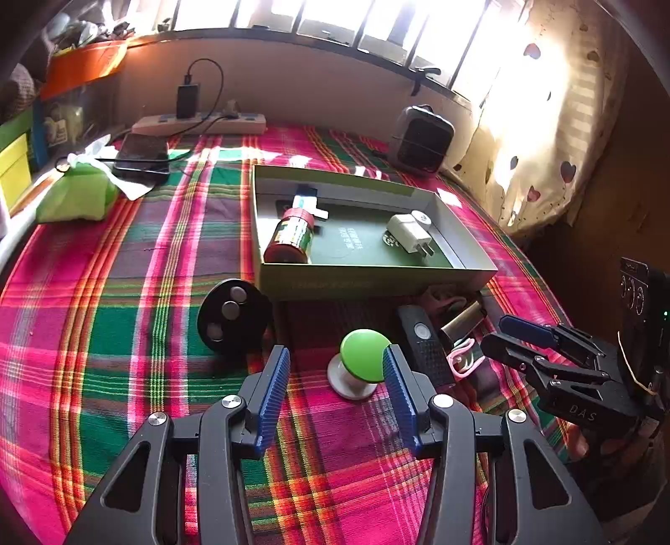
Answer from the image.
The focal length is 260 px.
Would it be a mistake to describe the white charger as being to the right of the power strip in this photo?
No
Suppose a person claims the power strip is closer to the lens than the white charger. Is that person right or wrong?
Wrong
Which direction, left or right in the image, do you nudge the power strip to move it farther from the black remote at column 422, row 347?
Left
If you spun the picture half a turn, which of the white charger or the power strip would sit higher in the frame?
The white charger
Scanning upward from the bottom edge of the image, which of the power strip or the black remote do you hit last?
The power strip
